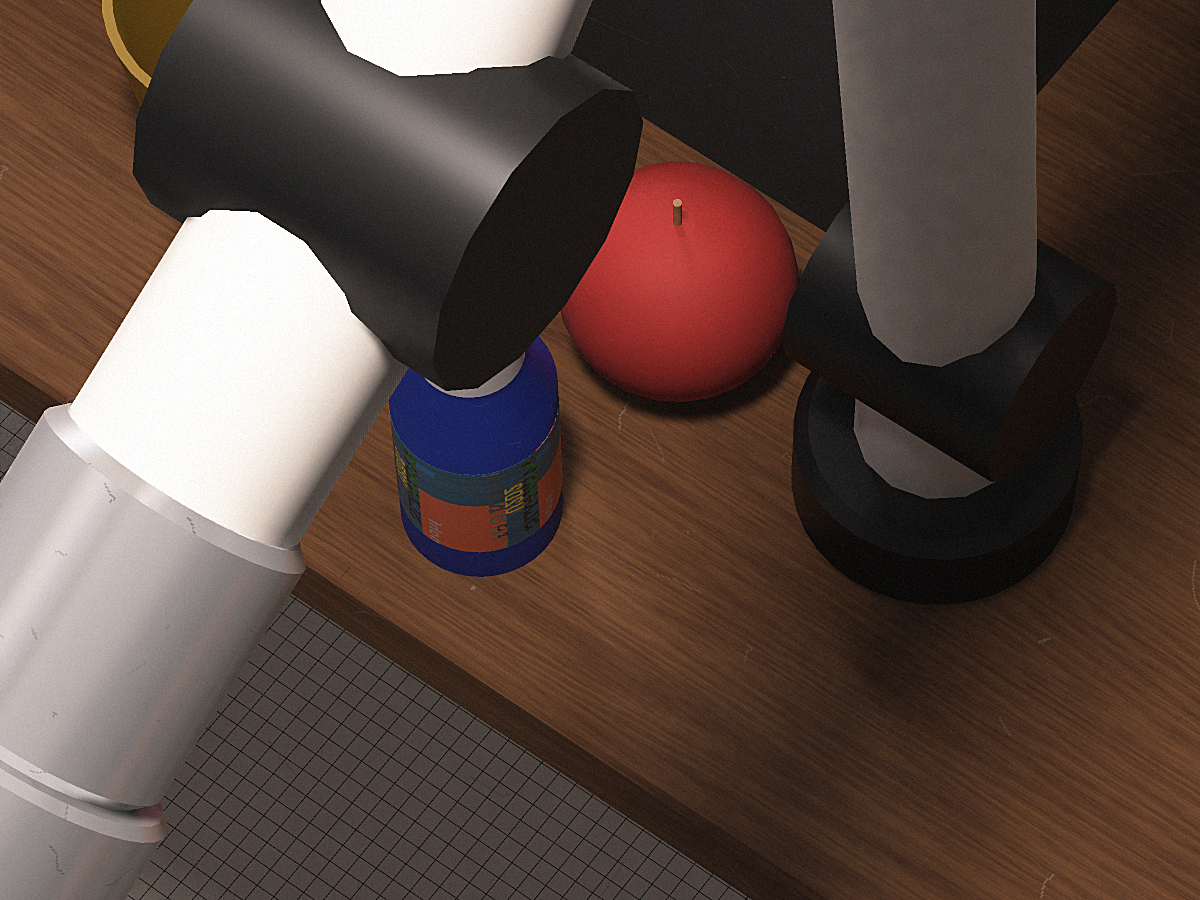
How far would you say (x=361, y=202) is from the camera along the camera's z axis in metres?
0.79

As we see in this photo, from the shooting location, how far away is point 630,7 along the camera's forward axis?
1342 millimetres

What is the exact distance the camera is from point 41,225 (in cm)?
137.2

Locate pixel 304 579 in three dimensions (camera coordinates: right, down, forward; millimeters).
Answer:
(-85, 37, 1326)

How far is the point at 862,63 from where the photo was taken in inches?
42.46

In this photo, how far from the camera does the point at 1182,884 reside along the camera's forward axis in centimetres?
126.2

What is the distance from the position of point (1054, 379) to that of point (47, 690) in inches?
18.93

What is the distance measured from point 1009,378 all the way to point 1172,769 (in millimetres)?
139

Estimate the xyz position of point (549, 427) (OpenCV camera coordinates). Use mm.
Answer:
(-14, -6, 1264)

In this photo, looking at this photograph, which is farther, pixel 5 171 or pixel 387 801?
pixel 387 801

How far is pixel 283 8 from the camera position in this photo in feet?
2.63

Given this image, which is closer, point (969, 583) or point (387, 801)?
point (969, 583)

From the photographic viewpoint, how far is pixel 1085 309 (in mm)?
1221

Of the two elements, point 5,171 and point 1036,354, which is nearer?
point 1036,354

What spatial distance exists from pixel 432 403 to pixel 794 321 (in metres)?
0.10

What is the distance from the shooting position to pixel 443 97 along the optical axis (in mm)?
791

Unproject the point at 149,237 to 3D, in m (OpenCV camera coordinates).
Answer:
(-0.134, -0.063, 1.369)

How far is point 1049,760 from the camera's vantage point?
1281mm

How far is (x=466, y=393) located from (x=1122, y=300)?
224mm

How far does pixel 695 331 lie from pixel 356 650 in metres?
1.06

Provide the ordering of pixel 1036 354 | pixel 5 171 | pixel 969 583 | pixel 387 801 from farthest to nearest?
1. pixel 387 801
2. pixel 5 171
3. pixel 969 583
4. pixel 1036 354

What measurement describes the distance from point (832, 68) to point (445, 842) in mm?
1043

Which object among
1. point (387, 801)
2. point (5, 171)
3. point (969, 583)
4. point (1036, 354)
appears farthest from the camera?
point (387, 801)
